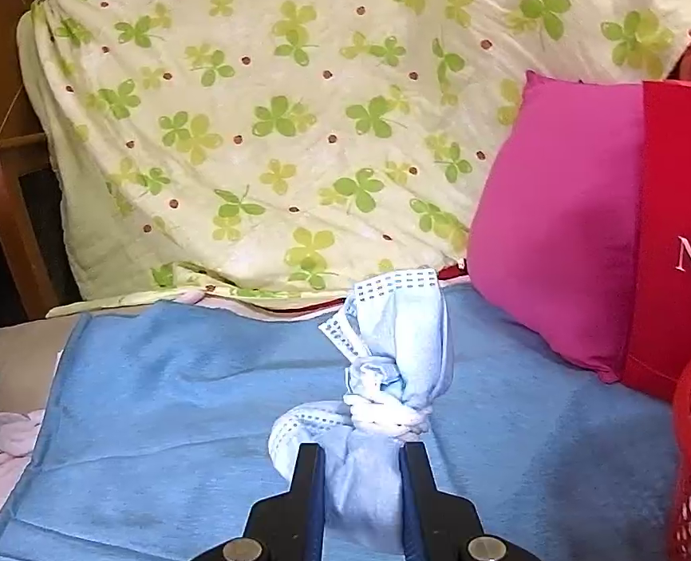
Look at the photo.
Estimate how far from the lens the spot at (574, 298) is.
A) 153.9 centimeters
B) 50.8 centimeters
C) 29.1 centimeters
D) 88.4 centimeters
B
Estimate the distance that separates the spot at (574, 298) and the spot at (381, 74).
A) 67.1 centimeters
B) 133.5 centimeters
A
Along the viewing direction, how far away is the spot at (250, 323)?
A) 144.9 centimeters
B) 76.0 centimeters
B
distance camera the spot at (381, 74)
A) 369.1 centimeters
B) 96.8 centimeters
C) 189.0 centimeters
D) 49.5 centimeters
B
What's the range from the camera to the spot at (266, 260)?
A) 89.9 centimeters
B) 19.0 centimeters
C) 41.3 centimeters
A
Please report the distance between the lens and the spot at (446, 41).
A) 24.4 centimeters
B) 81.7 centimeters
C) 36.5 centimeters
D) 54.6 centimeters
B
